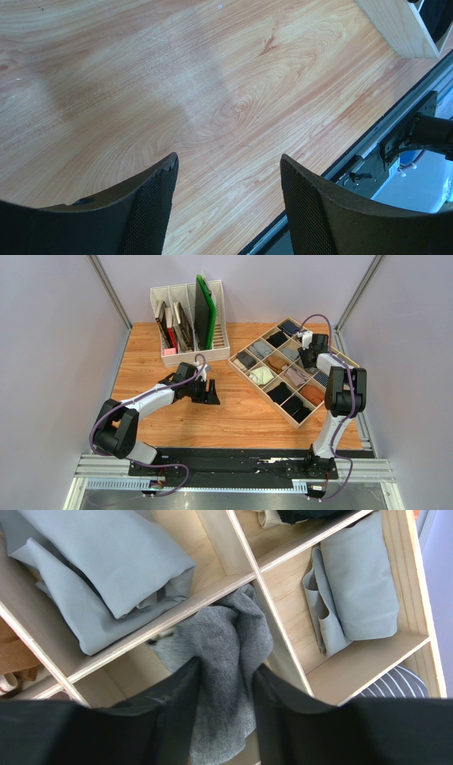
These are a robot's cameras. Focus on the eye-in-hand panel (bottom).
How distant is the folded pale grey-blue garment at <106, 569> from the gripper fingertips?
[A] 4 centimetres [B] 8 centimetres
B
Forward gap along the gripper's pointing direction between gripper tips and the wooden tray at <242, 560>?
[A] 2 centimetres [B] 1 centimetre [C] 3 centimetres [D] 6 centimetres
C
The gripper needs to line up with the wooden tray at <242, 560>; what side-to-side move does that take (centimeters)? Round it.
1 centimetre right
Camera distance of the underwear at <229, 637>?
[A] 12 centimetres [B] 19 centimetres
A
